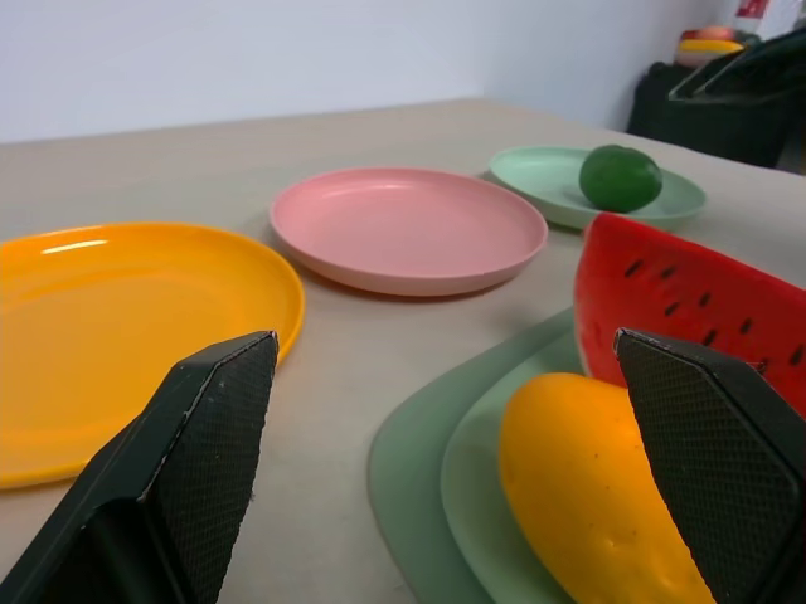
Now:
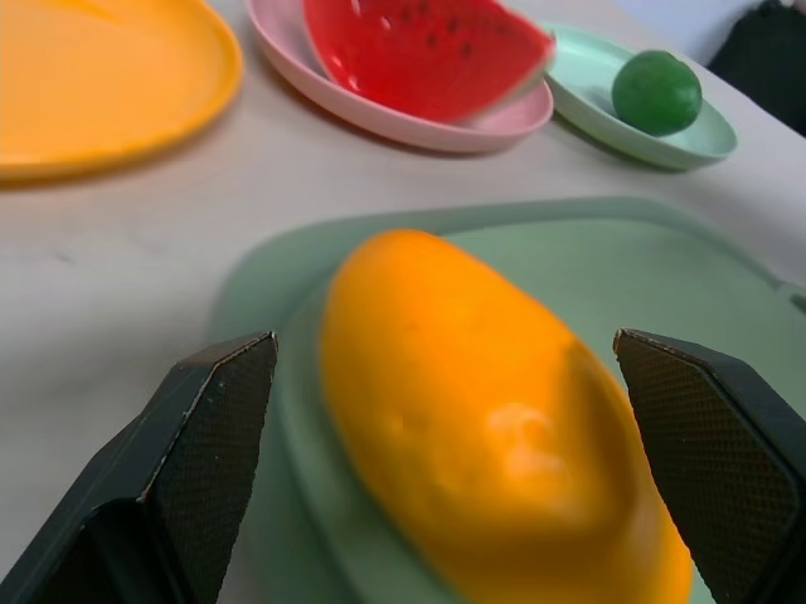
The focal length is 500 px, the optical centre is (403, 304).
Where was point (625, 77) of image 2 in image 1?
[587, 173]
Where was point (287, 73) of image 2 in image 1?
[332, 274]
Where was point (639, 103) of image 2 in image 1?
[609, 192]
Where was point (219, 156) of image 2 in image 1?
[311, 365]
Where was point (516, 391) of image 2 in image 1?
hidden
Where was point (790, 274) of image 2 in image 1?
out of view
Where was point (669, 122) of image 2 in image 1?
[641, 198]
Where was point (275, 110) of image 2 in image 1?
[332, 307]
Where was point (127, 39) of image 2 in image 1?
[194, 291]
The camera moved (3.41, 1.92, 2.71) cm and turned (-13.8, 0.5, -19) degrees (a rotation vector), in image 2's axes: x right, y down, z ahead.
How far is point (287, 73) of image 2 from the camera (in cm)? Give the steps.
Same point in image 1: (332, 274)
Lens distortion: small
Corrected for the turn = (332, 274) rotated by (13.8, -0.5, 19) degrees = (359, 127)
Shift in x = 359 − 287 = 72 px
Pixels from centre = 359 − 403 = -44 px
Depth = (focal length × move right − pixels from centre × move ahead) ÷ shift = (500 × 3.41 − (-44) × 2.71) ÷ 72 = (1705 − (-119.24)) ÷ 72 = 1824.24 ÷ 72 = 25.3 cm
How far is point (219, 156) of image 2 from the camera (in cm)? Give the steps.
Same point in image 1: (311, 365)
Lens distortion: small
Corrected for the turn = (311, 365) rotated by (13.8, -0.5, 19) degrees = (311, 212)
Shift in x = 311 − 219 = 92 px
Pixels from centre = 311 − 403 = -92 px
Depth = (focal length × move right − pixels from centre × move ahead) ÷ shift = (500 × 3.41 − (-92) × 2.71) ÷ 92 = (1705 − (-249.32)) ÷ 92 = 1954.32 ÷ 92 = 21.2 cm
